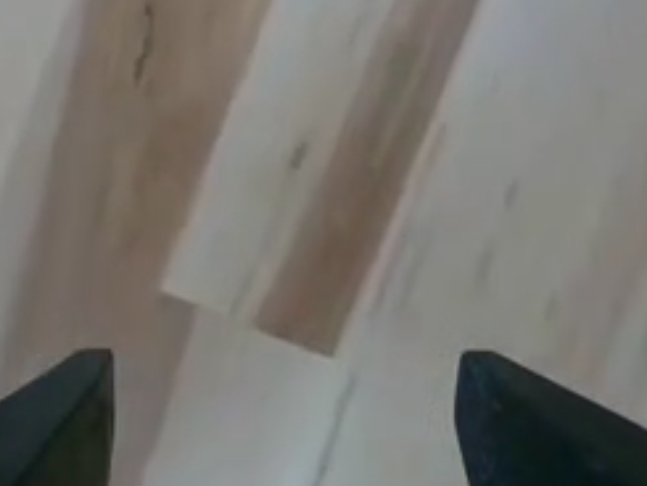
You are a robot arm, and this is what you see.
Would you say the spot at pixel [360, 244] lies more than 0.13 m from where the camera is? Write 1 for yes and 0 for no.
1

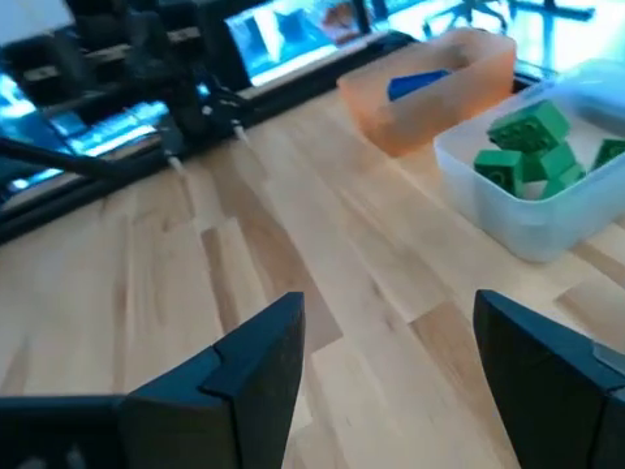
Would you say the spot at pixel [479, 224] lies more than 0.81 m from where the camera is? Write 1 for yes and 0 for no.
0

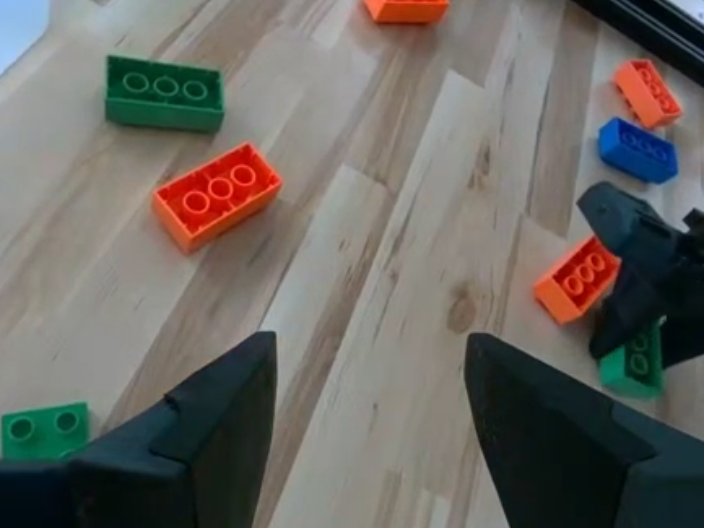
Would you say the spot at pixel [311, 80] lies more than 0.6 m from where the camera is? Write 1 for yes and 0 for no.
0

